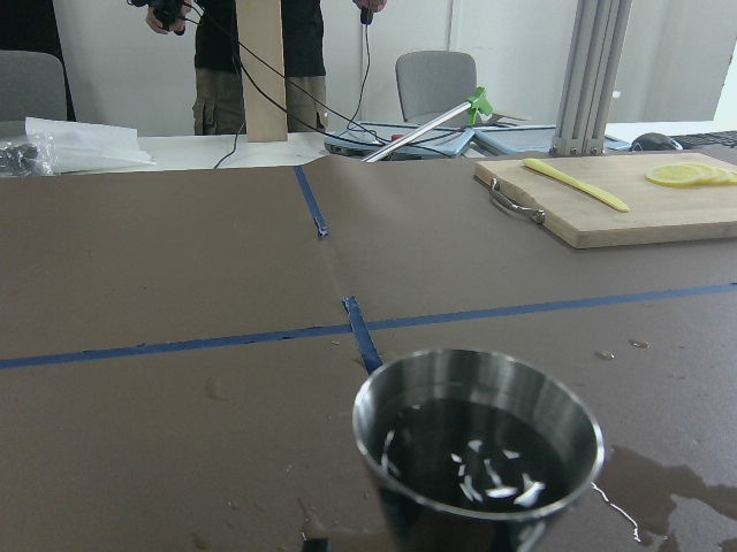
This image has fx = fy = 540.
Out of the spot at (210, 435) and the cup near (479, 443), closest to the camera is the cup near (479, 443).
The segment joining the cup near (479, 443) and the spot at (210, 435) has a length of 138 mm.
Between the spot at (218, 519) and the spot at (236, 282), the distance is 213 mm.
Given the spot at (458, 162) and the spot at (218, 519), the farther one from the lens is the spot at (458, 162).
